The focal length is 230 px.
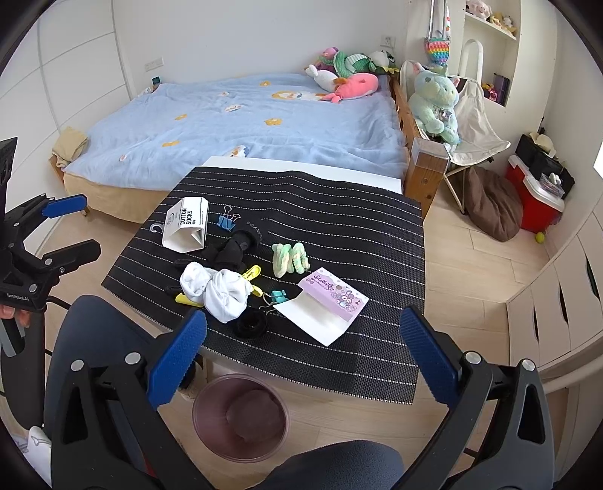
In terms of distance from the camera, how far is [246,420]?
1.563 feet

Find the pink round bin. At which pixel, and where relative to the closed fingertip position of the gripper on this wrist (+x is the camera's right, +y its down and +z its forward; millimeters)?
(241, 418), offset (-161, 431, 350)

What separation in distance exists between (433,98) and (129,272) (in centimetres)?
118.6

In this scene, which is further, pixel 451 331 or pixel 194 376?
pixel 451 331

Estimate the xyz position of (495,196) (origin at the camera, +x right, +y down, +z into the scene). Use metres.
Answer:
(1.067, -0.265, 0.927)

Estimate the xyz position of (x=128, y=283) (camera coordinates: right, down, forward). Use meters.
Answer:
(-0.242, 0.054, 0.257)

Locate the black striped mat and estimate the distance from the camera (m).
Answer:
[339,226], 0.306 m

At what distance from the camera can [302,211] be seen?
327mm

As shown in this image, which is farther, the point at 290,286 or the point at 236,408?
the point at 236,408

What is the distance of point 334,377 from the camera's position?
7.40 inches

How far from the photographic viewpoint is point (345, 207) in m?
0.329

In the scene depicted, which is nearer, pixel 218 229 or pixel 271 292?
pixel 271 292

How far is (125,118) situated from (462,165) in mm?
1888

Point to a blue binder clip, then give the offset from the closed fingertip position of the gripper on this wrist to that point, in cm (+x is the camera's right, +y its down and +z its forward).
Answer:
(227,221), offset (-10.2, -6.8, 17.8)

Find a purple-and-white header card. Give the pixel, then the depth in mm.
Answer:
(327, 302), 216 mm

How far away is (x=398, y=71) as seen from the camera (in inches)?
36.26

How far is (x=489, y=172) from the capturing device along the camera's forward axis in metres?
1.037

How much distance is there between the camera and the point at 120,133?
2.882 feet

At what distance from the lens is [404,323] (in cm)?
10.3

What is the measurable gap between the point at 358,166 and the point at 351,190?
0.378ft

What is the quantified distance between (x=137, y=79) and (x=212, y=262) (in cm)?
244.8

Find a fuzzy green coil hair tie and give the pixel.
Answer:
(290, 258)
